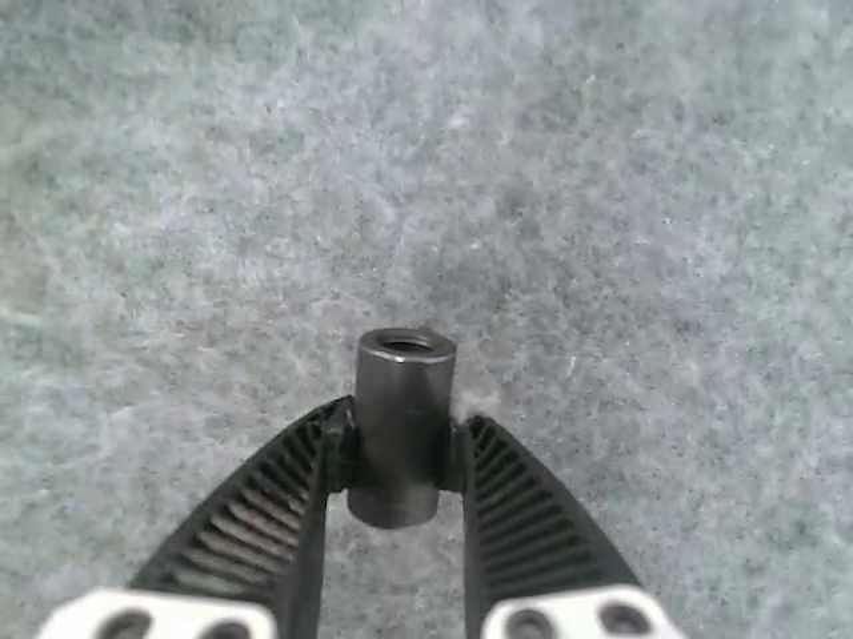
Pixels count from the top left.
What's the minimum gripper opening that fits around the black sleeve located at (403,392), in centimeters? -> Roughly 1.9 centimeters.
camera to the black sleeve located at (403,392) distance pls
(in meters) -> 0.115 meters or so.
